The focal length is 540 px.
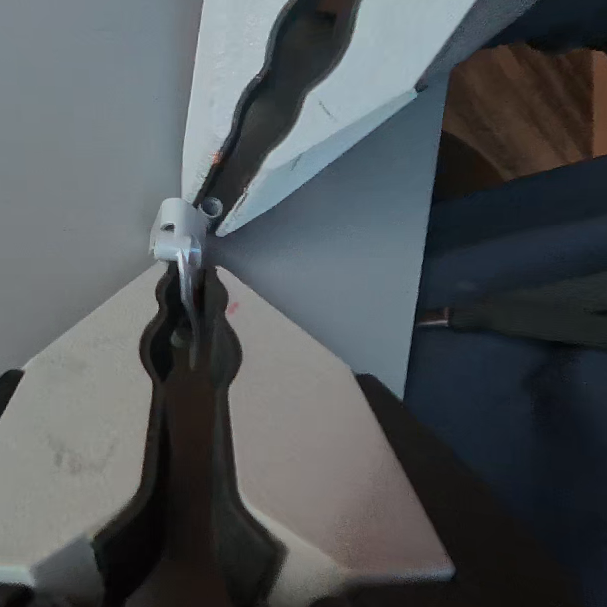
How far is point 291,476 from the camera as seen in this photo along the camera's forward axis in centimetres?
7.6

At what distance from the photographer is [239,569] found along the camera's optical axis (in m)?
0.07

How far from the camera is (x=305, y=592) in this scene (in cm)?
6.7

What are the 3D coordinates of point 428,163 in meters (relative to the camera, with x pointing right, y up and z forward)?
(0.054, 0.067, 0.280)

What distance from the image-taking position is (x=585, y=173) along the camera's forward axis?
0.922 ft

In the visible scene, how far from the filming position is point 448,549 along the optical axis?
7.1 cm

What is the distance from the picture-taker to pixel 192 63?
176mm

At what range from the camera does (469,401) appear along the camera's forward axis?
0.24 meters

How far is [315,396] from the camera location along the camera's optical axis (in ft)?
0.30

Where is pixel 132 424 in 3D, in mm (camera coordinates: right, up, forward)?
(-28, -19, 80)

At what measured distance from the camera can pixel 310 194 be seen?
20.7 cm
